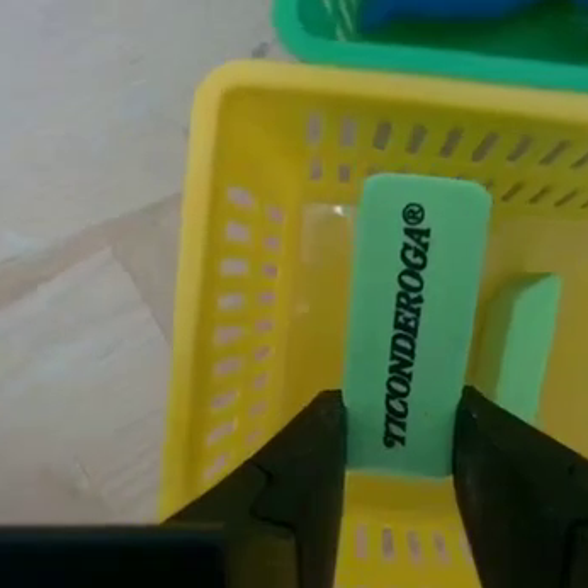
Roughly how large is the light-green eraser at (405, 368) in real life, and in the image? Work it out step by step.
Physical span ≈ 5.1 cm
Edges: (395, 473), (426, 178)
Span in the image = √((426 - 395)² + (473 - 178)²) = 297 px
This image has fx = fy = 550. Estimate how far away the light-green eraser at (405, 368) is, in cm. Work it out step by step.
Distance = focal length × physical span / span in the image = 550 × 5.1 / 297 = 9.4 cm
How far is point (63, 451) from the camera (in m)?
0.164
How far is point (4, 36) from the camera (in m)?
0.156
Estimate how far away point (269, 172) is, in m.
0.127
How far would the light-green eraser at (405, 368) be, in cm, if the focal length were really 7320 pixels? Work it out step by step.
Distance = focal length × physical span / span in the image = 7320 × 5.1 / 297 = 125.7 cm
